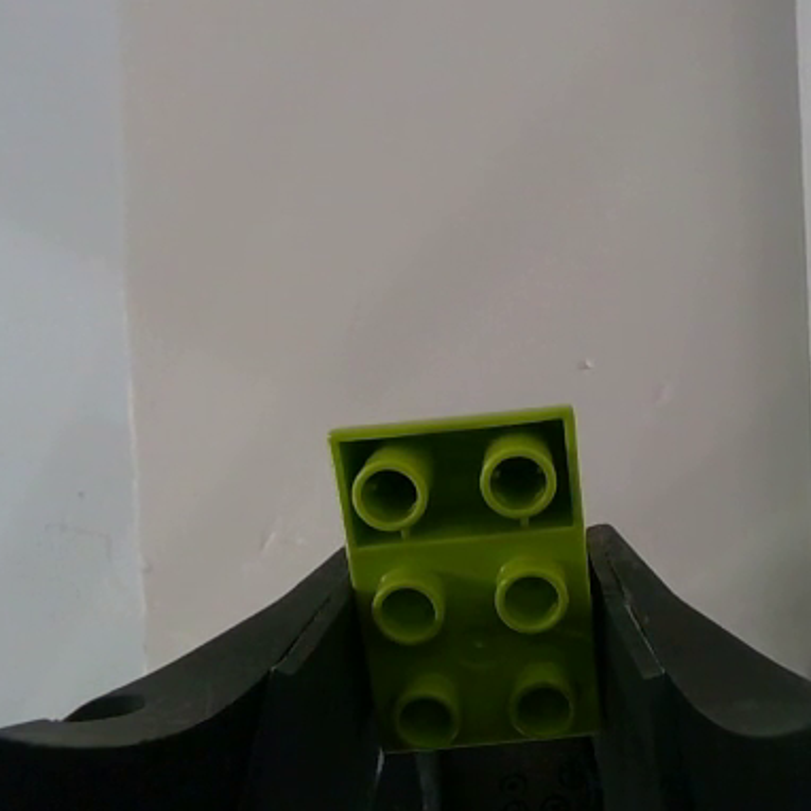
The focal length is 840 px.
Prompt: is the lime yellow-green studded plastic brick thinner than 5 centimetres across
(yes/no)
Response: yes

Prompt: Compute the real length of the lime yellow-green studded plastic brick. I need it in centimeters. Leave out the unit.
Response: 4.6

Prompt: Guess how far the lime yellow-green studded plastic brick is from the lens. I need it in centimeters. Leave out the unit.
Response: 11.7

